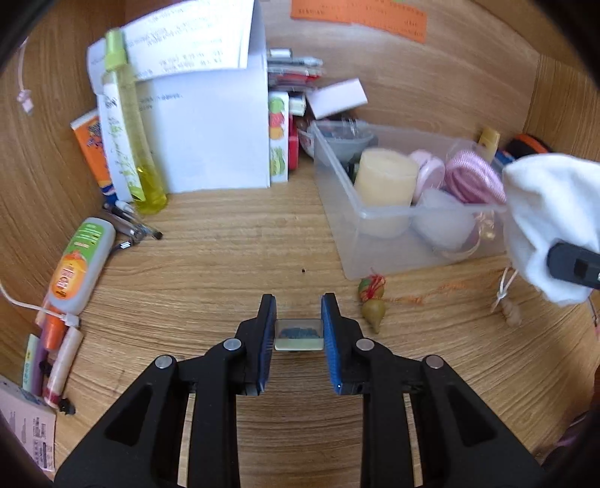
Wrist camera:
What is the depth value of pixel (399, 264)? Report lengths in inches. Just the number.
6.8
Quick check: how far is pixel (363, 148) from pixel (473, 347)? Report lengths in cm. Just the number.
24.2
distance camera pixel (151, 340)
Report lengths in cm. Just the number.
13.2
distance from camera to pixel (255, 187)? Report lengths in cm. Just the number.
26.3
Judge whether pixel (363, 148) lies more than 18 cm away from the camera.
Yes.
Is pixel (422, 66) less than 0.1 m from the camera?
No.
